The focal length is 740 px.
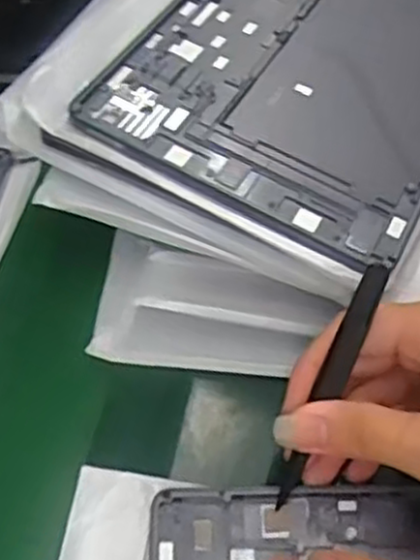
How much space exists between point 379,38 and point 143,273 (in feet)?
0.622

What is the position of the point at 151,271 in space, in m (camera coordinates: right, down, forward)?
(-0.030, -0.005, 0.377)

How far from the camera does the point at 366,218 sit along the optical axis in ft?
1.112

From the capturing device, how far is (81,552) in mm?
312

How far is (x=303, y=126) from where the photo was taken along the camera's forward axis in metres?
0.370

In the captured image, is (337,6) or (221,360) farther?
(337,6)

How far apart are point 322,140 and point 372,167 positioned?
2.8 centimetres

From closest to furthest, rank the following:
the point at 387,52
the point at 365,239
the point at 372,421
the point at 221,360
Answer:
the point at 372,421 → the point at 365,239 → the point at 221,360 → the point at 387,52

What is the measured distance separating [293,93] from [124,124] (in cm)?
9.2

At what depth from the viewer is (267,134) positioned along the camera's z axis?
0.360 meters

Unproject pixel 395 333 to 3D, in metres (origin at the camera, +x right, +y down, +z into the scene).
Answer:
(0.074, 0.021, 0.299)

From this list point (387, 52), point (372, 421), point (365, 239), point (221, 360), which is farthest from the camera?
point (387, 52)

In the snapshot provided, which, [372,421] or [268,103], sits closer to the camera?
[372,421]

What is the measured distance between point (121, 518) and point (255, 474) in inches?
2.45

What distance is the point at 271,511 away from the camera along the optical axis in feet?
1.070

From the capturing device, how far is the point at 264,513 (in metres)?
0.326

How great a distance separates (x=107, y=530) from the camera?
319 millimetres

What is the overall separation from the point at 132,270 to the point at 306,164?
0.339ft

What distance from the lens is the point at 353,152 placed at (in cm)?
36.4

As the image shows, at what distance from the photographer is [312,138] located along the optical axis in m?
0.366

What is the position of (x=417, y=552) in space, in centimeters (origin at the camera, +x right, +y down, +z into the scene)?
(8.6, 11.2, 31.8)

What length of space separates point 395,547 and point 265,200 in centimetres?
15.8
